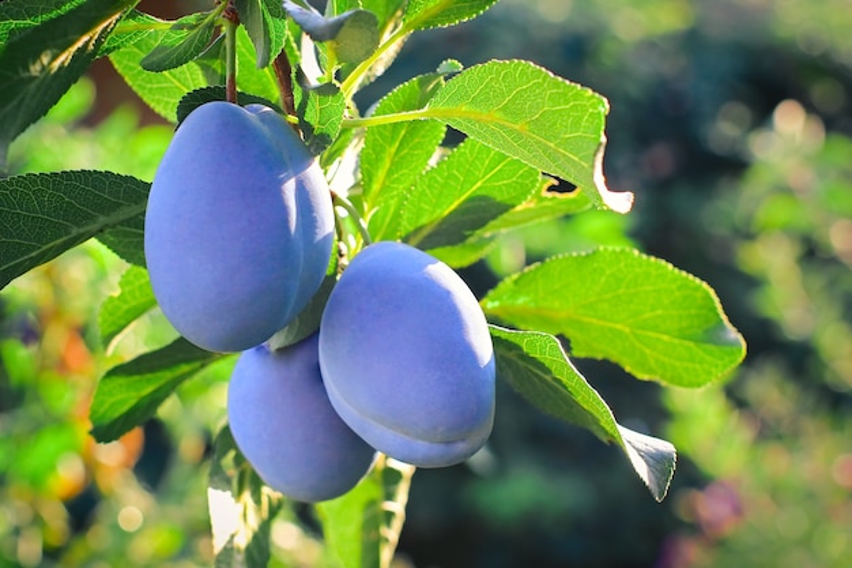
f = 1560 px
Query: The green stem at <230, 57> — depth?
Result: 304 millimetres.
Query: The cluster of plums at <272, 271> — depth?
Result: 288 millimetres.
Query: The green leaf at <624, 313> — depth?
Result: 367 millimetres.
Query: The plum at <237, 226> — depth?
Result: 286 millimetres.
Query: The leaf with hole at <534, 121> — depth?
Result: 296 millimetres.
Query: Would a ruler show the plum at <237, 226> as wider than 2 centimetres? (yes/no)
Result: Yes.
